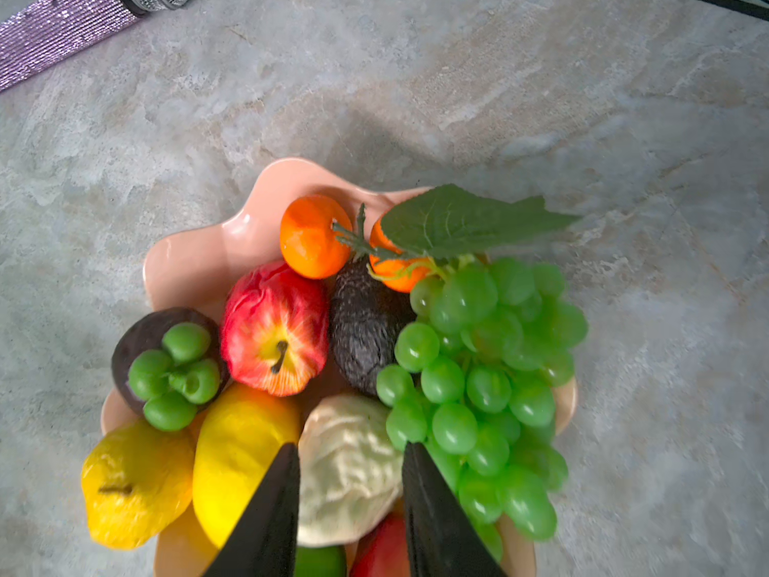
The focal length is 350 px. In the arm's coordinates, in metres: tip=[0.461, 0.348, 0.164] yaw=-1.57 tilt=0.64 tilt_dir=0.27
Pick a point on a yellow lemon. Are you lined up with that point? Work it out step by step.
Yellow lemon: pixel (138, 464)
Where the gripper would land if lowered vertically: (377, 398)
Gap right in the picture ≈ -0.114 m
Gap up in the picture ≈ -0.029 m
Picture right, in the arm's axes = (cos(yaw), sin(yaw)) = (cos(-1.57), sin(-1.57)) = (0.001, -1.000)
Picture up, in the arm's axes = (-sin(yaw), cos(yaw)) = (1.000, 0.001)
Move = gap right · picture right + gap up · picture up = -0.114 · (0.001, -1.000) + (-0.029) · (1.000, 0.001) = (-0.029, 0.114) m
Target = tip + move = (0.461, 0.348) + (-0.029, 0.114) = (0.432, 0.462) m
Distance to move = √((-0.029)² + 0.114²) = 0.118 m
Lined up (within 0.02 m)? 0.118 ≥ 0.02, so no
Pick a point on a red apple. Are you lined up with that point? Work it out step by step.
Red apple: pixel (276, 316)
Where the gripper would land if lowered vertically: (377, 398)
Gap right in the picture ≈ -0.051 m
Gap up in the picture ≈ 0.037 m
Picture right, in the arm's axes = (cos(yaw), sin(yaw)) = (cos(-1.57), sin(-1.57)) = (0.001, -1.000)
Picture up, in the arm's axes = (-sin(yaw), cos(yaw)) = (1.000, 0.001)
Move = gap right · picture right + gap up · picture up = -0.051 · (0.001, -1.000) + 0.037 · (1.000, 0.001) = (0.037, 0.051) m
Target = tip + move = (0.461, 0.348) + (0.037, 0.051) = (0.498, 0.399) m
Distance to move = √(0.037² + 0.051²) = 0.063 m
Lined up (within 0.02 m)? 0.063 ≥ 0.02, so no
